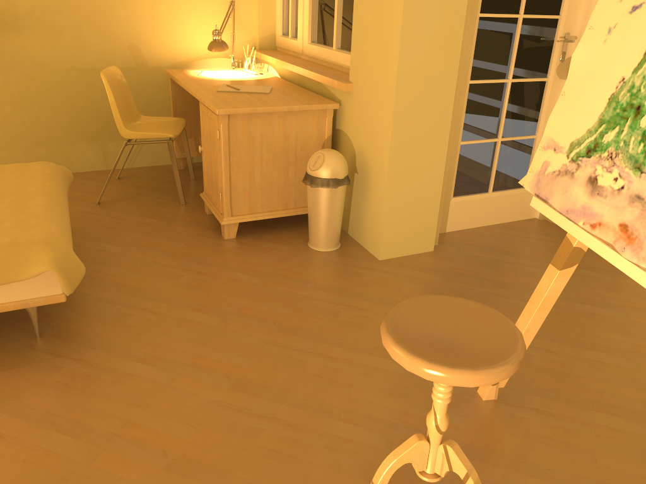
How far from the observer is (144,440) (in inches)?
68.0

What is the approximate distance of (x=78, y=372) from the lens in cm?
201

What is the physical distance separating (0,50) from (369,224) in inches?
103

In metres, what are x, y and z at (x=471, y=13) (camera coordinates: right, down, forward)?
(0.74, -1.14, 2.79)

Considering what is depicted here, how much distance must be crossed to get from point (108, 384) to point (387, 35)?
1.88m

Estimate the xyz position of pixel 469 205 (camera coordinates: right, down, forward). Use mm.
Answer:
(864, -217, 3296)

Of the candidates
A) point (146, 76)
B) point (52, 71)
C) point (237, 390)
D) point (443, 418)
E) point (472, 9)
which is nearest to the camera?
point (443, 418)

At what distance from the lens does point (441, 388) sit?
141cm

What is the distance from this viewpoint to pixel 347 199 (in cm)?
317

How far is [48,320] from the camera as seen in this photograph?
2.30m

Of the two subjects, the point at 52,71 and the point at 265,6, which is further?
the point at 265,6

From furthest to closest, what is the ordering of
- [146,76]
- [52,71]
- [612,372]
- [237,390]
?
[146,76] → [52,71] → [612,372] → [237,390]

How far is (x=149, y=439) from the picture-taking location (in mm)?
1730

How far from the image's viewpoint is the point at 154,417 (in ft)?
5.96

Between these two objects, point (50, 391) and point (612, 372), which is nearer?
point (50, 391)

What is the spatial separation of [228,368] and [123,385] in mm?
363

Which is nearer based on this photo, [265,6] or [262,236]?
[262,236]

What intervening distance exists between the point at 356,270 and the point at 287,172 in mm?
705

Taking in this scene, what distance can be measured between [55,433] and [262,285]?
1.12 metres

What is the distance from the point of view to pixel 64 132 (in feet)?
12.8

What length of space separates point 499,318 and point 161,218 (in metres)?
2.38

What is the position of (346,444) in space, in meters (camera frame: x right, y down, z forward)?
(0.07, 0.63, 1.74)

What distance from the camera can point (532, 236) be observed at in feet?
10.8
